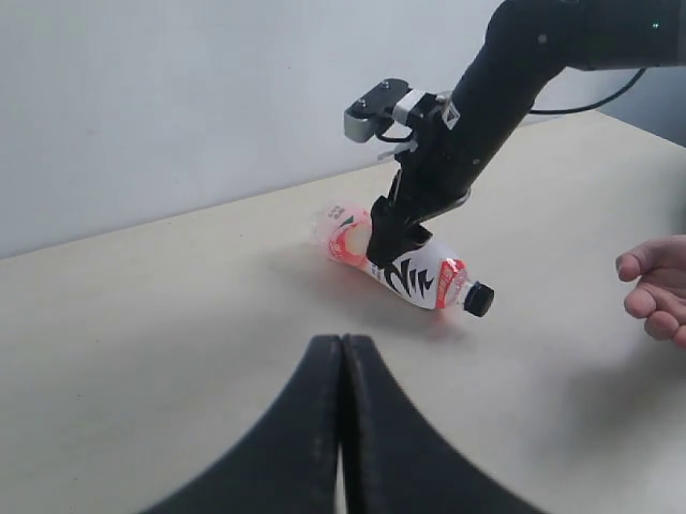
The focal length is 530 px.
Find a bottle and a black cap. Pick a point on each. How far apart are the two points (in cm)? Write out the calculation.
Bottle: pixel (427, 275), depth ≈ 50.1 cm
Black cap: pixel (479, 297), depth ≈ 49.8 cm
Difference in the image plane ≈ 5.3 cm
Depth difference = 50.1 - 49.8 = 0.3 cm
Straight-line distance = sqrt(difference in the image plane^2 + depth difference^2) = sqrt(5.3^2 + 0.3^2) = 5.3 cm
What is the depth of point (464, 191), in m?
0.437
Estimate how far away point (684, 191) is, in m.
0.754
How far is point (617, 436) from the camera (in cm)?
42.5
